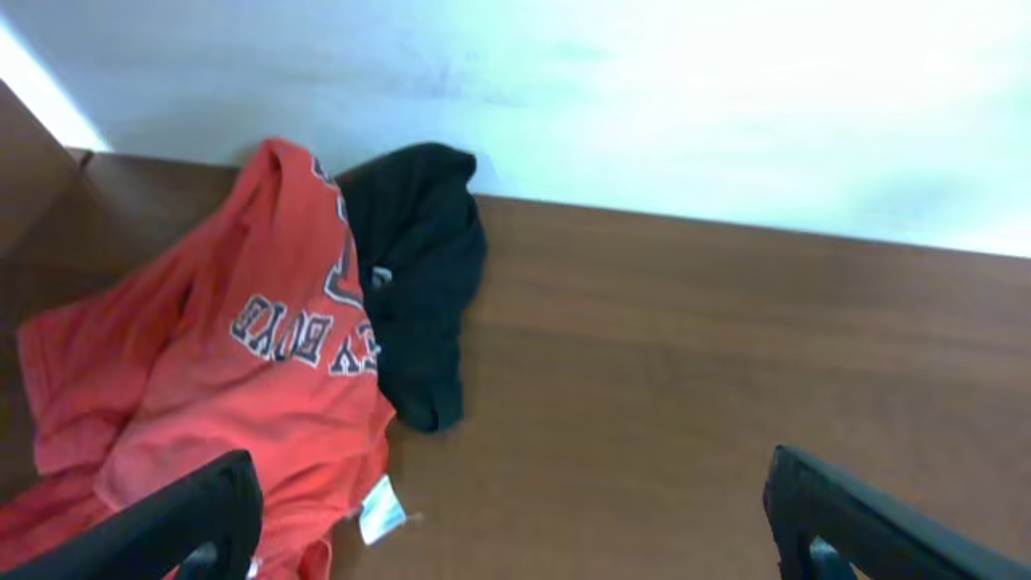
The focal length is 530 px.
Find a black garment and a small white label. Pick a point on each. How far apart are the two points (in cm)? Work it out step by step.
Black garment: at (421, 240), depth ≈ 45.7 cm
Small white label: at (380, 517), depth ≈ 37.3 cm
Offset across the image ≈ 20.7 cm
Depth offset = 45.7 − 37.3 = 8.4 cm
Total distance = √(offset across the image² + depth offset²) = √(20.7² + 8.4²) = 22.3 cm
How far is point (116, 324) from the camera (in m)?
0.410
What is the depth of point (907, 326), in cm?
46.6
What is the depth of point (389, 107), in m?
0.473
